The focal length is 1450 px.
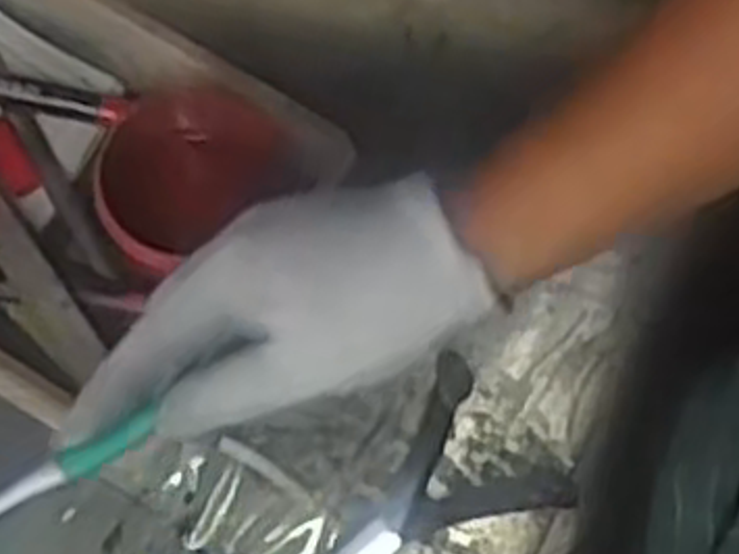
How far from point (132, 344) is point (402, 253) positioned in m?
0.091

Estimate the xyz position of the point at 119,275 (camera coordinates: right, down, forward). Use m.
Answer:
(-0.115, -0.001, 0.666)

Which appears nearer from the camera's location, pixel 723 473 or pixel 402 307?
pixel 723 473

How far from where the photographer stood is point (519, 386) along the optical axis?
676 mm

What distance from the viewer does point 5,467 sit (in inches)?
25.67

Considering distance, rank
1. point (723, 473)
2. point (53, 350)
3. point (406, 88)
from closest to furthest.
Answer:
point (723, 473)
point (53, 350)
point (406, 88)

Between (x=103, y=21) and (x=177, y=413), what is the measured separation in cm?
25.9

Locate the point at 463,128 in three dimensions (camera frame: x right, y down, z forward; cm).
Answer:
(4.6, -7.4, 71.6)

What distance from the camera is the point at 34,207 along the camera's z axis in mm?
675

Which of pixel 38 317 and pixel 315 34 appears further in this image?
pixel 315 34

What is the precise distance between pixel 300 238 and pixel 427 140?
0.279 m

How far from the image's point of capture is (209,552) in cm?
65.3

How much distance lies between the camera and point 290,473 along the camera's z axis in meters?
0.664

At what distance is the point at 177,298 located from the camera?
1.487 ft

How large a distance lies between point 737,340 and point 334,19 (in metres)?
0.377

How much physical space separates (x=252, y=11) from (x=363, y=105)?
0.301 feet

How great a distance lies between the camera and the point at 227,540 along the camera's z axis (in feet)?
2.152

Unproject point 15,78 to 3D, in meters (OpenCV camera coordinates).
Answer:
(-0.166, -0.093, 0.675)

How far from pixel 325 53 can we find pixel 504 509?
27.0 centimetres

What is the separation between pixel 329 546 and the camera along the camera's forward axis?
2.157 feet

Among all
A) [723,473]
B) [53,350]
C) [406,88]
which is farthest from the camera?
[406,88]

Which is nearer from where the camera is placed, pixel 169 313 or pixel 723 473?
pixel 723 473

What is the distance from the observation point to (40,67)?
705mm
